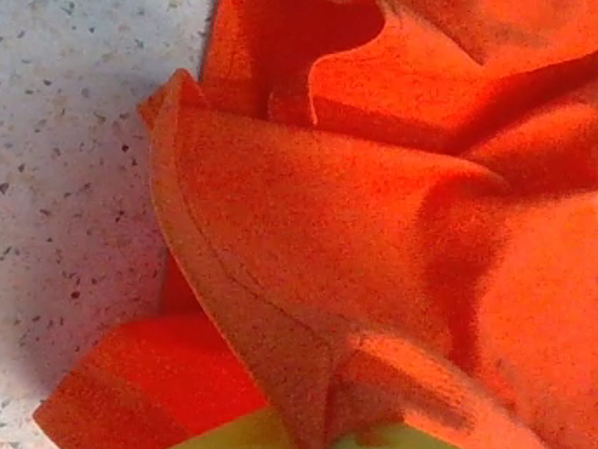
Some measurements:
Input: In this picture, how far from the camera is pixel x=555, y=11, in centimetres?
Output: about 31.1 cm
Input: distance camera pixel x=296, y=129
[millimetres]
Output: about 227 mm
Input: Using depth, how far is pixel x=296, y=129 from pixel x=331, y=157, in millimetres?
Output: about 18 mm
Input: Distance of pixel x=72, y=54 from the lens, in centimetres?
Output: about 18.6 cm
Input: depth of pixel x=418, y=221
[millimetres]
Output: about 272 mm
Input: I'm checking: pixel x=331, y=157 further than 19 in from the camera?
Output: no
